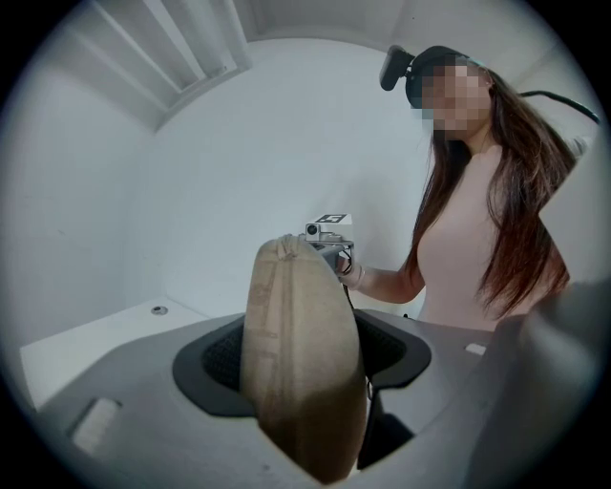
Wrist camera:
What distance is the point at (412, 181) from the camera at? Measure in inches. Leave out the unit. 18.5
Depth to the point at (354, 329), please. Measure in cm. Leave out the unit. 8.4
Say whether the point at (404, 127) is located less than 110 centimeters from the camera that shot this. yes
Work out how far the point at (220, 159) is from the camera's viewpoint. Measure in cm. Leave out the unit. 49.5
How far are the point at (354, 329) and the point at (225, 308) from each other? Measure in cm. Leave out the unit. 51.9
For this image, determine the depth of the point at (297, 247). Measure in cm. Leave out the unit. 10.2
